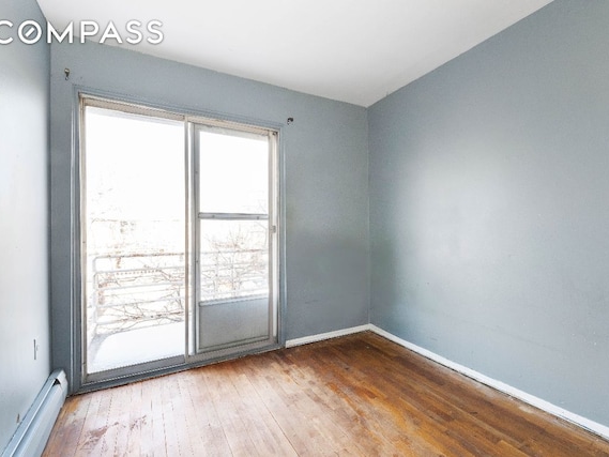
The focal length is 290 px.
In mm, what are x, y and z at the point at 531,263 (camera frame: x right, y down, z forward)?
(1591, 247, 1962)

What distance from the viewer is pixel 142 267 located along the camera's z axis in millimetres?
3649

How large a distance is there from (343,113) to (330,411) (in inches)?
117

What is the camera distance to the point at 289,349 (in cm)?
298

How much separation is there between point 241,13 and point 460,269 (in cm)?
259

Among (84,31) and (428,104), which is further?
(428,104)

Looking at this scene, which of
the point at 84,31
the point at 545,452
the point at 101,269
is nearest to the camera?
the point at 545,452

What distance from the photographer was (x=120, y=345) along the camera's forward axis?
10.4ft

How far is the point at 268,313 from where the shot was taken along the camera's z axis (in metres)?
3.03

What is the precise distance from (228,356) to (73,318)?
128 centimetres

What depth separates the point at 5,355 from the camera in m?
1.42

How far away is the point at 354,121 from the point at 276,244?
1.77 metres

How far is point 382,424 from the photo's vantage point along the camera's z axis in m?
1.79

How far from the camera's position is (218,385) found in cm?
230

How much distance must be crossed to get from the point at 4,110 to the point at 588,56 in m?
3.22

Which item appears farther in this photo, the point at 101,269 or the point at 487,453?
the point at 101,269

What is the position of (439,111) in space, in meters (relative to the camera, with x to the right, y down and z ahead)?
(1.25, -1.07, 2.61)

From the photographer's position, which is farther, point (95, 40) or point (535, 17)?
point (95, 40)

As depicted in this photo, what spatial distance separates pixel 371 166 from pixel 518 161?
163 centimetres

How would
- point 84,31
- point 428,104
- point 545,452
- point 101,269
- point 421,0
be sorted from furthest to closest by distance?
point 101,269, point 428,104, point 84,31, point 421,0, point 545,452

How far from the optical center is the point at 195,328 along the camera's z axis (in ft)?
8.80

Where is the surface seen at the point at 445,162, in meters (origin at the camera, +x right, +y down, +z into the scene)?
(1.28, -0.60, 2.56)

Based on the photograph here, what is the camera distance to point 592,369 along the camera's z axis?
1.68m
